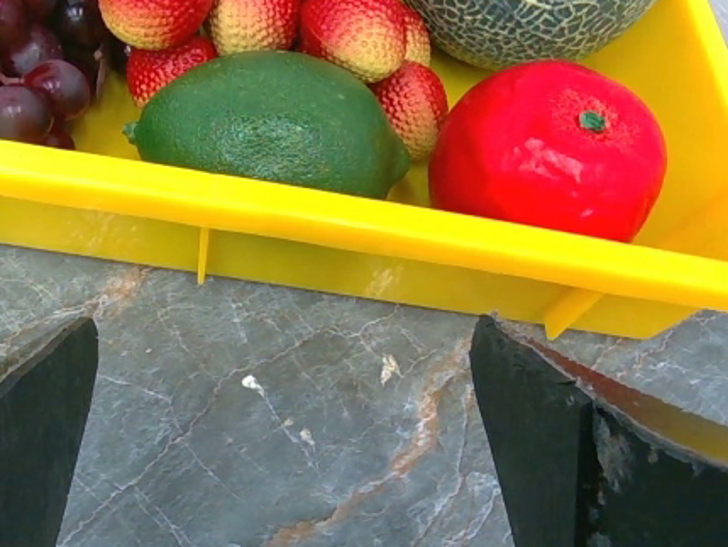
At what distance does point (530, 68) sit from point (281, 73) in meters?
0.083

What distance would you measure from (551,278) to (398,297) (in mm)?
56

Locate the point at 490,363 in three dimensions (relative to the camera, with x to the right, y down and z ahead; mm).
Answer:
(26, 18, 141)

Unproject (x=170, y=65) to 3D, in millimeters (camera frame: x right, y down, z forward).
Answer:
(-68, -73, 226)

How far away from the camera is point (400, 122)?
0.816ft

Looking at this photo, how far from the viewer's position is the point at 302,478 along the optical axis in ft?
0.676

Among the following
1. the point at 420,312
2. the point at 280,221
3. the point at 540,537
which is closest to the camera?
the point at 540,537

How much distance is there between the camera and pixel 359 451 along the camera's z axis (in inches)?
8.46

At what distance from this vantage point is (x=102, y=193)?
170mm

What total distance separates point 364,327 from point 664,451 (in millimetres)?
160

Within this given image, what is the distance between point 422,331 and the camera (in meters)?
0.244

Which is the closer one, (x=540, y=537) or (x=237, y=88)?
(x=540, y=537)

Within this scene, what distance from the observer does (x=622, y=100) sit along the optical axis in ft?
0.724

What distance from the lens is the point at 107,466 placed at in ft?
0.630

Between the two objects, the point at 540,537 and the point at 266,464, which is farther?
the point at 266,464

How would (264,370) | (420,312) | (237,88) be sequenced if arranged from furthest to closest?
(420,312) → (264,370) → (237,88)

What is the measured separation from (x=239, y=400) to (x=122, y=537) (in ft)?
0.175

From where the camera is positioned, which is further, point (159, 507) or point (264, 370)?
point (264, 370)

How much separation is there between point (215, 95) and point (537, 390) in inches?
5.25

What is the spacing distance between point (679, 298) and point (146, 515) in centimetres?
16.9

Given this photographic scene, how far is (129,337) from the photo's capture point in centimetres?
21.4

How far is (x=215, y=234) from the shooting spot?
7.81 inches

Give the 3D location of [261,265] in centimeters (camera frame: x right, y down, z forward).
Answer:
(-3.4, -0.3, 21.9)
